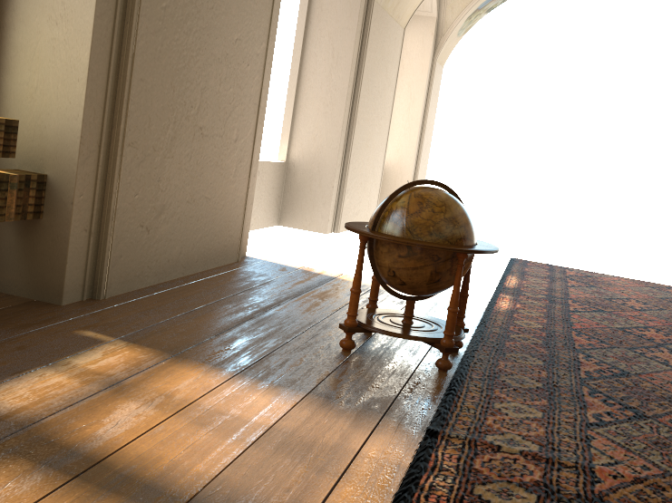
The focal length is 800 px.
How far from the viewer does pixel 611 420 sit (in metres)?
5.55

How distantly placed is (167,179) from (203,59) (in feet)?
4.24

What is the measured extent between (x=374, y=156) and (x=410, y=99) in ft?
18.6

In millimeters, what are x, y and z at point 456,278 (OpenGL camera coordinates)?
(927, -208, -6157)

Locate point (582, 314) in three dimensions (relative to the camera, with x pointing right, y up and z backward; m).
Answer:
(2.97, -0.76, -9.63)

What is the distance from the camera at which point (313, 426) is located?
466 cm

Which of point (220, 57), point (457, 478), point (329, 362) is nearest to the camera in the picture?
point (457, 478)

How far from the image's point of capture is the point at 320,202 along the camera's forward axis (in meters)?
14.1

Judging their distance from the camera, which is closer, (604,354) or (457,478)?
(457,478)

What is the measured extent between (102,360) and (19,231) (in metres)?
1.87

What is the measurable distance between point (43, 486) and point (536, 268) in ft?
36.2

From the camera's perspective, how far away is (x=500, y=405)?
18.1 ft

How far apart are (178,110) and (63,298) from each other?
217cm

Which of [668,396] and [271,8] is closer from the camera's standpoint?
[668,396]

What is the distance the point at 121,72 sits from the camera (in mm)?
6674

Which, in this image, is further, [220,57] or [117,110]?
[220,57]

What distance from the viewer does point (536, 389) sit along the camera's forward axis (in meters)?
6.03

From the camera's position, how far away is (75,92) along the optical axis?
634cm

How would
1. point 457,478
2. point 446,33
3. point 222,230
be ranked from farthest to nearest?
point 446,33 → point 222,230 → point 457,478

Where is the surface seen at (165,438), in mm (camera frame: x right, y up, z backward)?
(-879, -964, -4200)

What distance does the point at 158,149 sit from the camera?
7440 mm

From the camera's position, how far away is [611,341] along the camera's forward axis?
27.2ft

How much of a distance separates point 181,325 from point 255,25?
13.5ft
